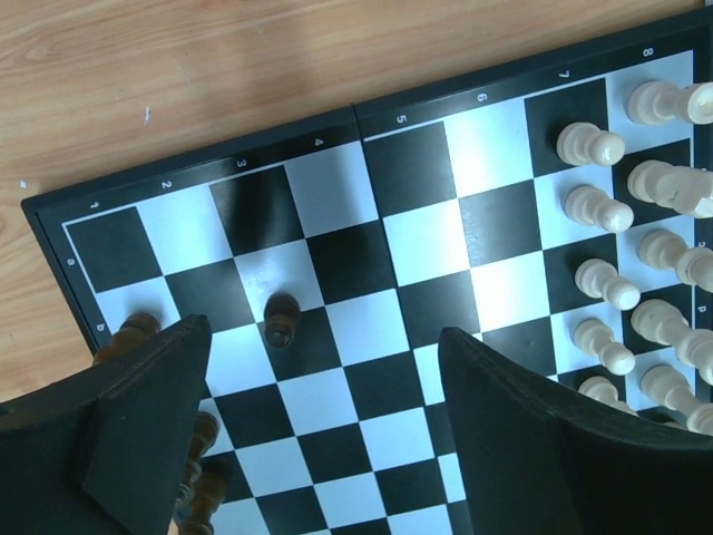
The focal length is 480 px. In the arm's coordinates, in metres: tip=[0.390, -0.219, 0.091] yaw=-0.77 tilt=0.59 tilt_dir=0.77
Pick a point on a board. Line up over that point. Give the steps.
Board: at (377, 208)
Where the gripper would land: (322, 275)
Gap right in the picture ≈ 0.022 m
Gap up in the picture ≈ 0.029 m
Picture right, in the arm's axes = (cos(yaw), sin(yaw)) = (cos(-0.77), sin(-0.77)) = (0.718, -0.696)
Picture up, in the arm's axes = (-sin(yaw), cos(yaw)) = (0.696, 0.718)
Move = gap right × picture right + gap up × picture up = 0.022 × (0.718, -0.696) + 0.029 × (0.696, 0.718) = (0.036, 0.006) m
Target = tip + move = (0.390, -0.219) + (0.036, 0.006) = (0.426, -0.213) m
Distance to move = √(0.036² + 0.006²) = 0.036 m
Lined up before moving (within 0.02 m)? 0.036 ≥ 0.02, so no
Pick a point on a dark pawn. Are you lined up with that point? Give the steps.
Dark pawn: at (282, 311)
Where the gripper would land: (322, 275)
Gap right in the picture ≈ -0.016 m
Gap up in the picture ≈ -0.013 m
Picture right, in the arm's axes = (cos(yaw), sin(yaw)) = (cos(-0.77), sin(-0.77)) = (0.718, -0.696)
Picture up, in the arm's axes = (-sin(yaw), cos(yaw)) = (0.696, 0.718)
Move = gap right × picture right + gap up × picture up = -0.016 × (0.718, -0.696) + (-0.013) × (0.696, 0.718) = (-0.021, 0.002) m
Target = tip + move = (0.390, -0.219) + (-0.021, 0.002) = (0.369, -0.217) m
Distance to move = √((-0.021)² + 0.002²) = 0.021 m
Lined up (within 0.02 m)? 0.021 ≥ 0.02, so no
